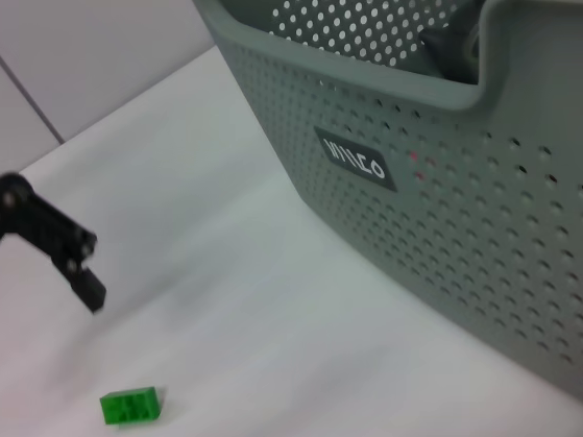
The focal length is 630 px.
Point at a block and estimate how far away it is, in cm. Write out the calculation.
Pixel: (130, 406)
Endpoints: (102, 411), (163, 402)
Span in pixels = √((163 − 102)² + (411 − 402)²) = 62 px
True span ≈ 3.4 cm
Distance from the camera = focal length × true span / span in pixels = 630 × 3.4 / 62 = 34.5 cm
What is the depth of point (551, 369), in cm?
25.8
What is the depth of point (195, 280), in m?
0.436
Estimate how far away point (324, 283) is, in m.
0.381
